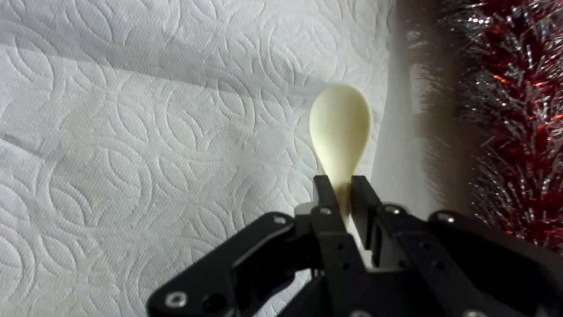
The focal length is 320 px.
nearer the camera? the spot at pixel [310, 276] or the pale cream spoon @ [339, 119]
pale cream spoon @ [339, 119]
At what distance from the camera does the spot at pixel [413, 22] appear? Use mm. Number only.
232
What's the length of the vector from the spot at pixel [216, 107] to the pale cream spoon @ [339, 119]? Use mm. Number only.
77
